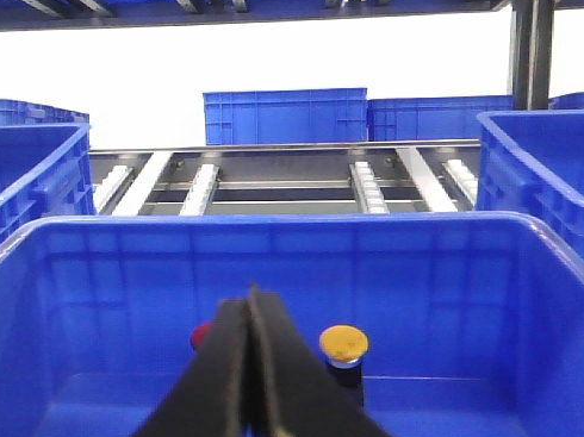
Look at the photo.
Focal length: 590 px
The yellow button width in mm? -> I'd put it at 34 millimetres.
